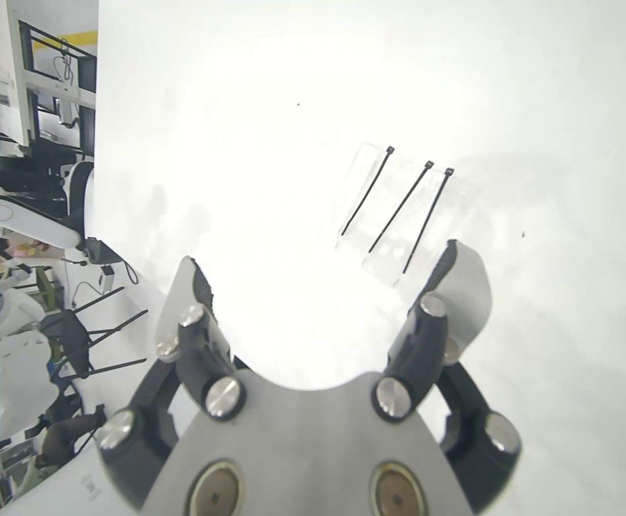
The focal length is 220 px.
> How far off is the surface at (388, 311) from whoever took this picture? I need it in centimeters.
22.5 centimeters or so.
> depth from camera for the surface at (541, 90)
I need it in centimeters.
It's 15.1 centimeters away.
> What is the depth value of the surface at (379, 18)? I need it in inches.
The camera is 7.7 inches from the surface at (379, 18).
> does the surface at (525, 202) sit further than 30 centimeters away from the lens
no
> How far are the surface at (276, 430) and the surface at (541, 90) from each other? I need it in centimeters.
~24.2 centimeters
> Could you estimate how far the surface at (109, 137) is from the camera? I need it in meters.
0.448 meters, roughly.
